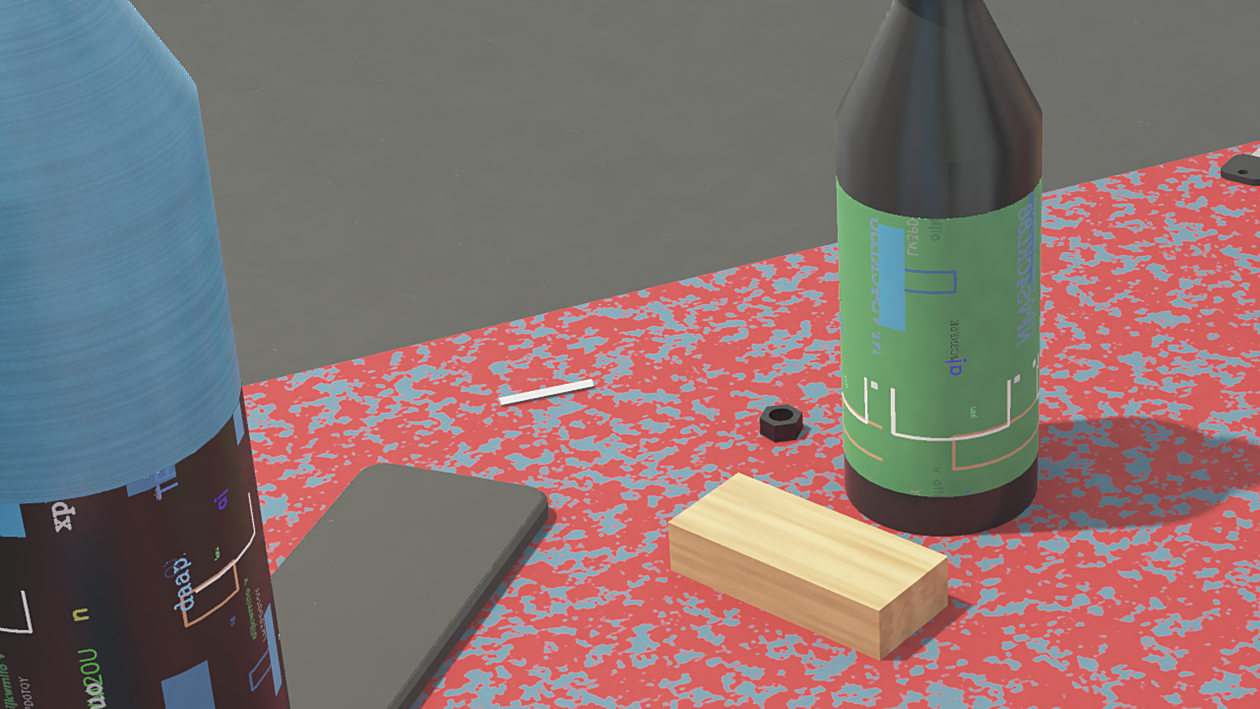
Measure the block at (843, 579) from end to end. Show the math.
Real span ≈ 8.6 cm
Edge pixels: (679, 514), (933, 616)
Span in the image = √((933 - 679)² + (616 - 514)²) = 274 px
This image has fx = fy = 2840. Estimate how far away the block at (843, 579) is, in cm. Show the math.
Depth = focal length · real span / span in the image = 2840 · 8.6 / 274 = 89.1 cm
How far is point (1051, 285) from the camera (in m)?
1.03
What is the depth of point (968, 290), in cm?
85.5
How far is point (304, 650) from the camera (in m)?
0.85
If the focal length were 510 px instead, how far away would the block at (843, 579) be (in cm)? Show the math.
Depth = focal length · real span / span in the image = 510 · 8.6 / 274 = 16.0 cm
